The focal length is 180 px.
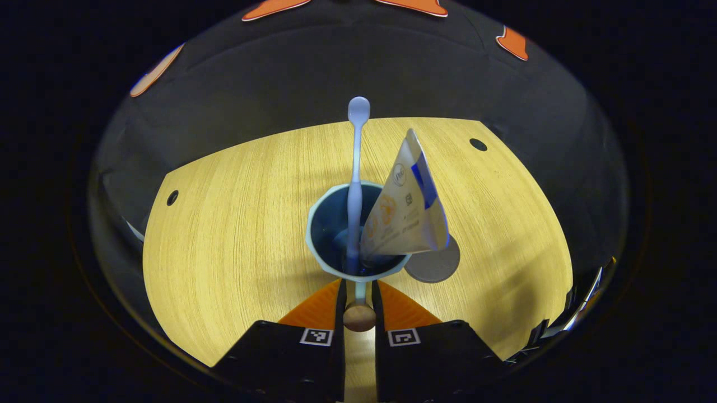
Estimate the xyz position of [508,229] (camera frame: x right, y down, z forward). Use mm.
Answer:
(278, 51, 240)

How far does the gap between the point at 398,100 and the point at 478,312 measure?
0.49 metres

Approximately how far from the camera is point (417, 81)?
0.28m

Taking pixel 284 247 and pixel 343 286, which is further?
pixel 284 247

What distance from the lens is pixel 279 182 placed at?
315mm

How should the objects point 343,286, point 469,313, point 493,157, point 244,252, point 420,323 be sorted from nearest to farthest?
point 420,323
point 343,286
point 469,313
point 244,252
point 493,157

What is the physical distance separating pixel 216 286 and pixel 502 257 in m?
0.49

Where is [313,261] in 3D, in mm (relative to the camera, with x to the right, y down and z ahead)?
(-61, 90, 235)

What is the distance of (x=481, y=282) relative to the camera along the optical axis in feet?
0.66

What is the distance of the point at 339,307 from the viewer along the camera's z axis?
89 mm

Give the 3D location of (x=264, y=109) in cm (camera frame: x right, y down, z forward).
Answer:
(-19.6, -22.7, 28.9)

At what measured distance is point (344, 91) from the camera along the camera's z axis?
29.5 centimetres

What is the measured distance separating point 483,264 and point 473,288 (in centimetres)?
4.6

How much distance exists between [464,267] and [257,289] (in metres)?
0.31

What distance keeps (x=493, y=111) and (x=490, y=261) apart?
509 mm

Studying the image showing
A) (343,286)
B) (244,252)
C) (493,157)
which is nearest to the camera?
(343,286)

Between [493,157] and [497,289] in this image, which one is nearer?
[497,289]

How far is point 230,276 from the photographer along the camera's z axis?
22.4 centimetres

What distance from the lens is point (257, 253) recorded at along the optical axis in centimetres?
24.6

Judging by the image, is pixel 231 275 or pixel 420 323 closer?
pixel 420 323

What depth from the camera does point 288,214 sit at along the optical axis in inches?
10.97

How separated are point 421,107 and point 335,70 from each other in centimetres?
23.7

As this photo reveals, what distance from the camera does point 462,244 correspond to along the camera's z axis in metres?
0.23
